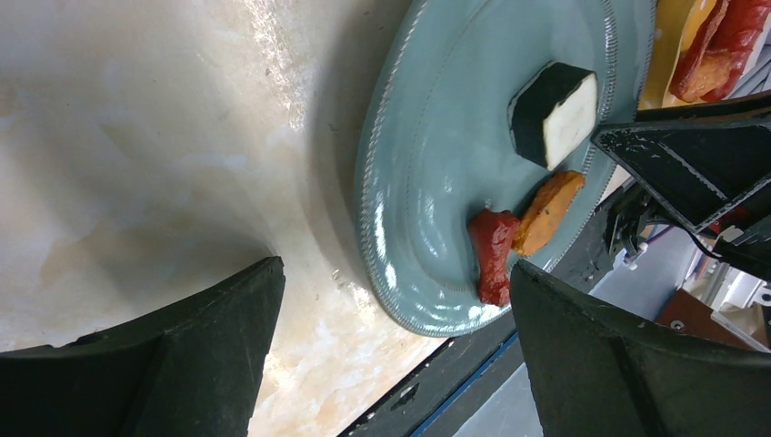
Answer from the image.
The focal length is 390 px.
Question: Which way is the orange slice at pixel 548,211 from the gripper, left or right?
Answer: right

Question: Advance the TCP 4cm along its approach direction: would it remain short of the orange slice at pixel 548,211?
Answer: yes

